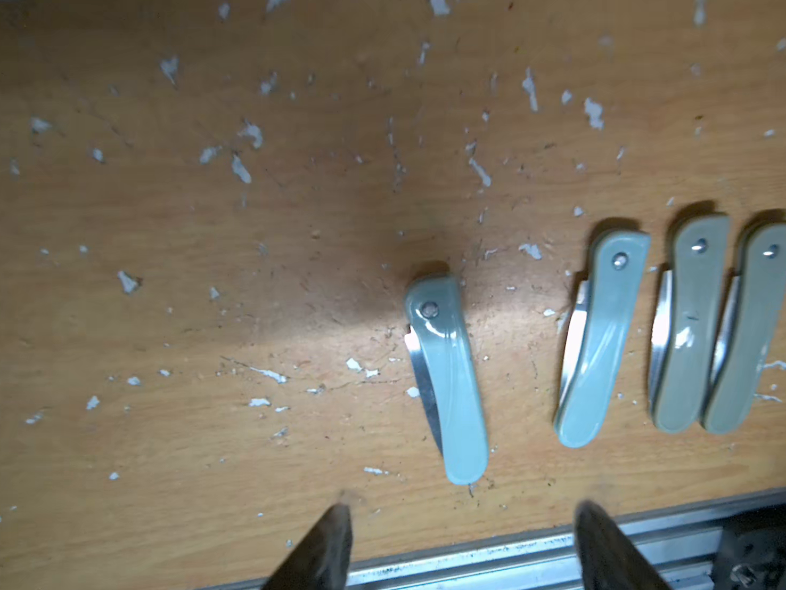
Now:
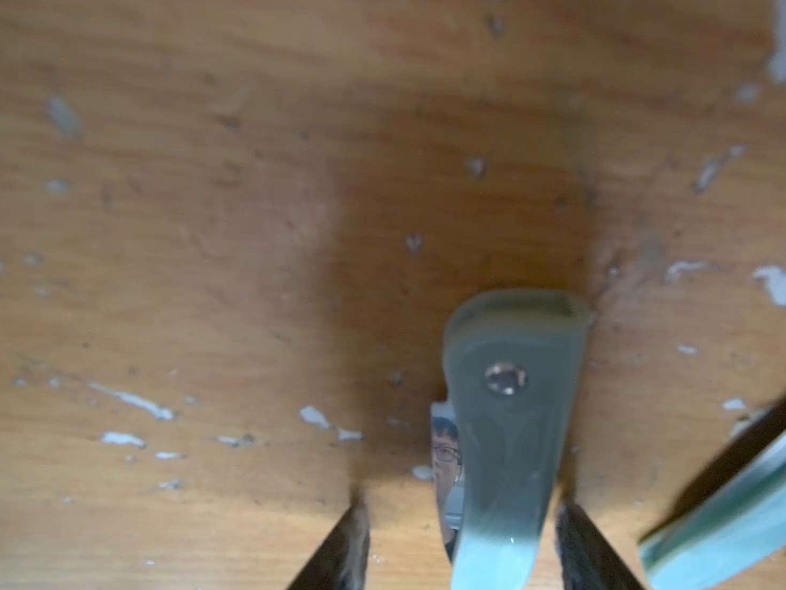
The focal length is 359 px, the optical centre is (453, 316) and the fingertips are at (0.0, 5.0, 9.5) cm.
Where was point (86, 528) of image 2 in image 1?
[227, 485]
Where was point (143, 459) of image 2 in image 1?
[268, 415]
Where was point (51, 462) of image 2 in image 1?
[220, 428]
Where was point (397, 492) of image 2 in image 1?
[402, 411]
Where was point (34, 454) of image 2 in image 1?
[213, 423]
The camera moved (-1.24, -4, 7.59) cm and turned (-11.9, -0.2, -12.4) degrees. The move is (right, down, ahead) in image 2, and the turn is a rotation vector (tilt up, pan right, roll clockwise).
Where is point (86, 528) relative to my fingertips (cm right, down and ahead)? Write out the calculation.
In image 1: (227, 485)
Lens distortion: small
Corrected for the turn = (227, 485) rotated by (11.9, 0.2, 12.4) degrees = (220, 354)
Shift in y = 354 - 528 = -174 px
Pixels from centre = 354 - 316 = 38 px
Depth = (focal length × move down - pixels from centre × move ahead) / shift = (359 × (-4) - 38 × 7.59) / (-174) = (-1436 - 288.42) / (-174) = -1724.42 / (-174) = 9.9 cm
Right of the camera ≈ -10.2 cm
Down from the camera ≈ 5.5 cm
From the fingertips = (right, down, depth) - fingertips = (-10.2, 5.5, 9.9) - (0.0, 5.0, 9.5) = (-10.2, 0.5, 0.4) cm
Between the fingers? no
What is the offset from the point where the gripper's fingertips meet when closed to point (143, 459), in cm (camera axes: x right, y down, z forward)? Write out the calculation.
In image 1: (268, 415)
Lens distortion: small
Corrected for the turn = (268, 415) rotated by (11.9, 0.2, 12.4) degrees = (265, 298)
Shift in y = 298 - 459 = -161 px
Pixels from centre = 298 - 316 = -18 px
Depth = (focal length × move down - pixels from centre × move ahead) / shift = (359 × (-4) - (-18) × 7.59) / (-161) = (-1436 - (-136.62)) / (-161) = -1299.38 / (-161) = 8.1 cm
Right of the camera ≈ -7.0 cm
Down from the camera ≈ 3.0 cm
From the fingertips = (right, down, depth) - fingertips = (-7.0, 3.0, 8.1) - (0.0, 5.0, 9.5) = (-7.0, -2.0, -1.4) cm
Between the fingers? no
